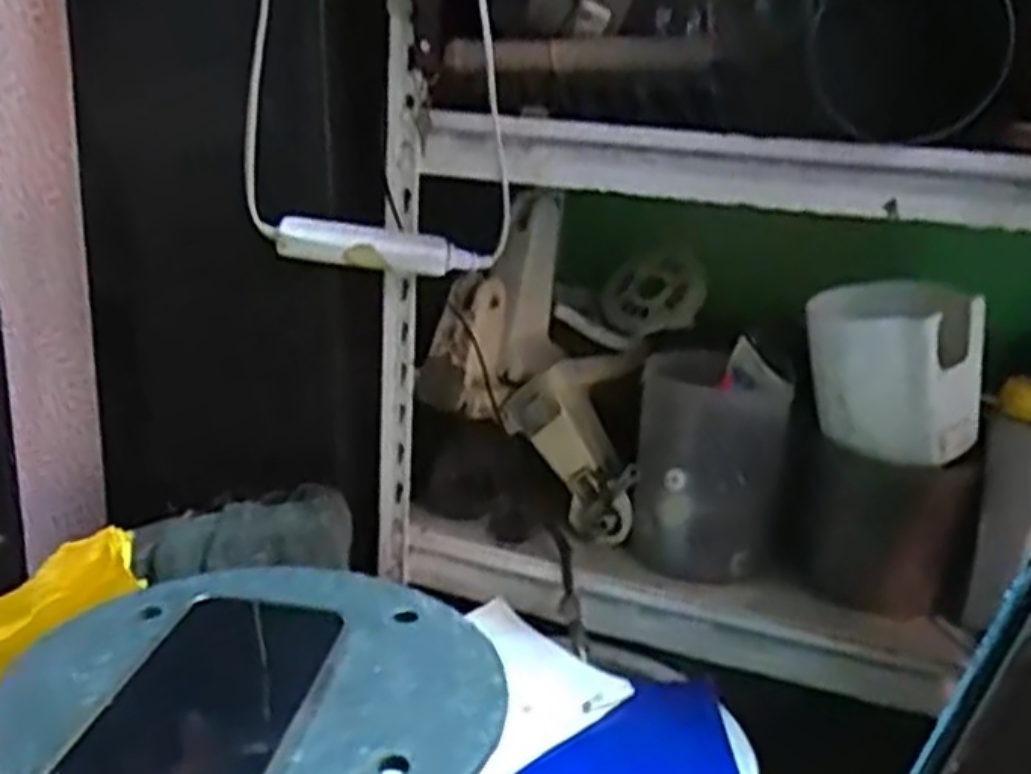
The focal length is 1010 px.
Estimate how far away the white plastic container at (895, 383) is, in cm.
84.4
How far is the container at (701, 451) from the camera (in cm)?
93.9
